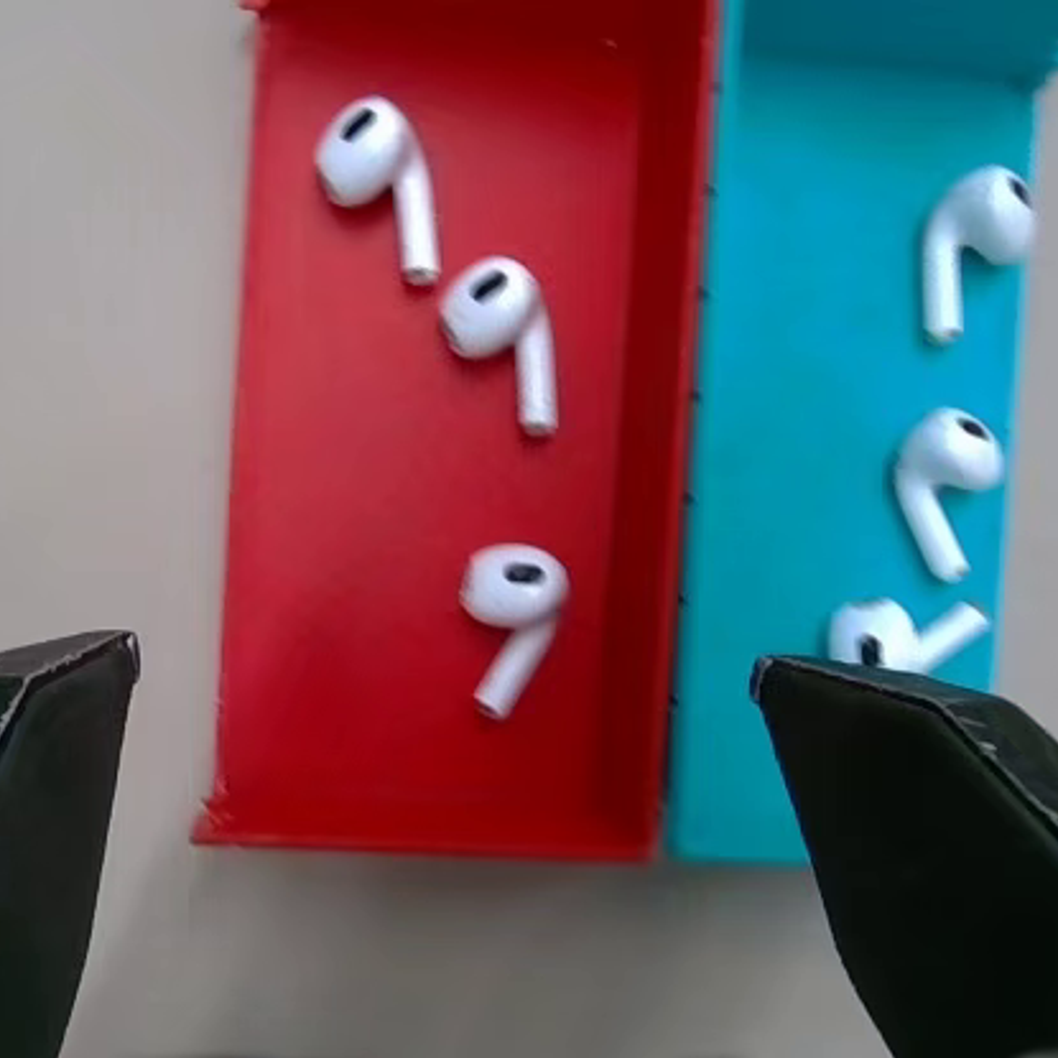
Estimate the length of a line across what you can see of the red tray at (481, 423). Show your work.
True span ≈ 7.8 cm
Opposite edges: (239, 407), (684, 437)
Span in the image = √((684 - 239)² + (437 - 407)²) = 446 px
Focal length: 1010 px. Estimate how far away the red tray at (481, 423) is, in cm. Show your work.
Depth = focal length × true span / span in the image = 1010 × 7.8 / 446 = 17.7 cm
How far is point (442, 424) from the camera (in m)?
0.184
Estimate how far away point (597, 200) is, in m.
0.185
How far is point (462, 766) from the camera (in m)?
0.185
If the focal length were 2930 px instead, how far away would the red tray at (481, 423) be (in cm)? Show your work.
Depth = focal length × true span / span in the image = 2930 × 7.8 / 446 = 51.2 cm
